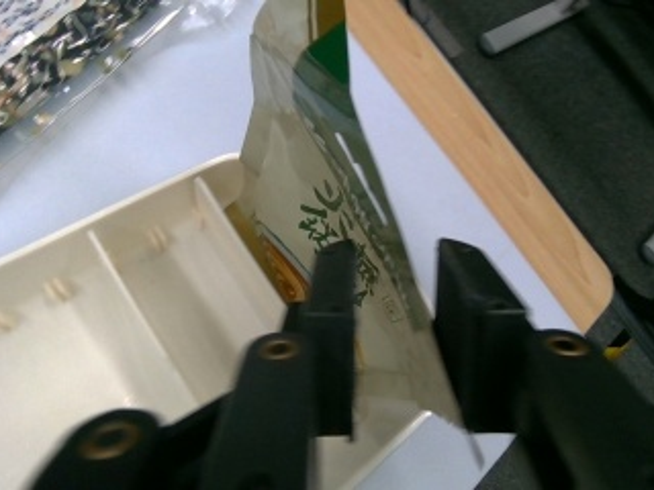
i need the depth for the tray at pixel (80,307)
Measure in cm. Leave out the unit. 22.6
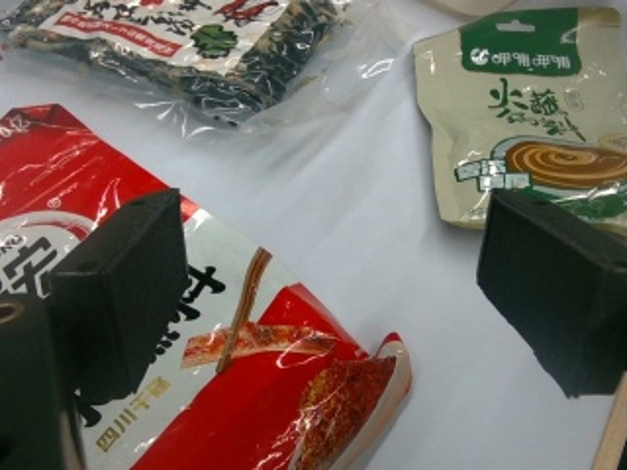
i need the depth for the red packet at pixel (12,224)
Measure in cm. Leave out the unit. 17.2
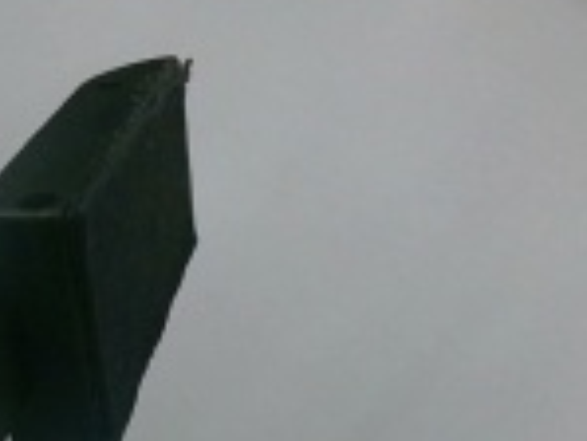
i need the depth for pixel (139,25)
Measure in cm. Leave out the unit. 30.5
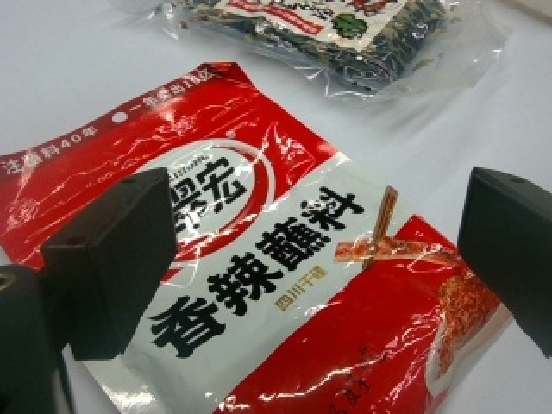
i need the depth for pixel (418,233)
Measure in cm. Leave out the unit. 16.6
